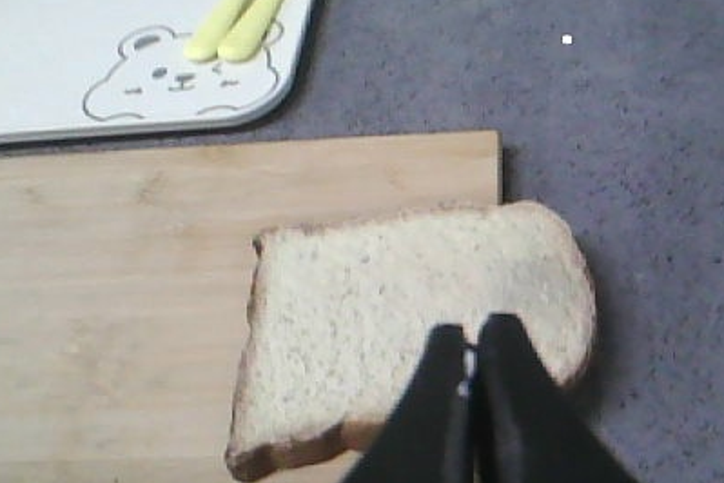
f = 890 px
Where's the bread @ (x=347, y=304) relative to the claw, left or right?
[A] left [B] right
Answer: [A]
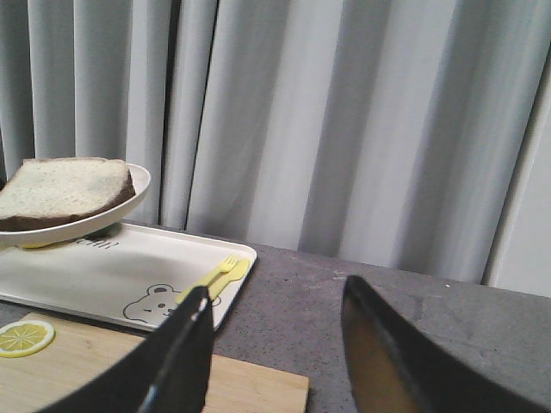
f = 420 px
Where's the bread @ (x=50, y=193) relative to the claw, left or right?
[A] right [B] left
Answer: [B]
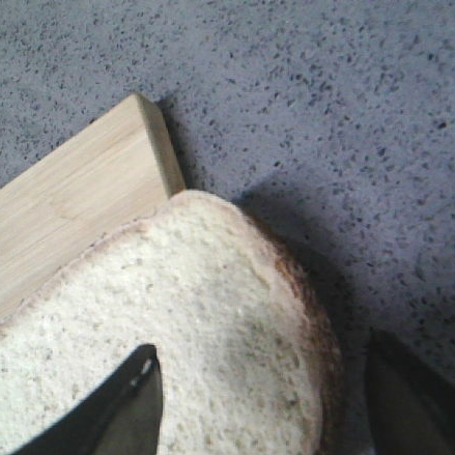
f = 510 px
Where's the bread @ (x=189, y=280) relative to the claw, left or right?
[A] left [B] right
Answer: [A]
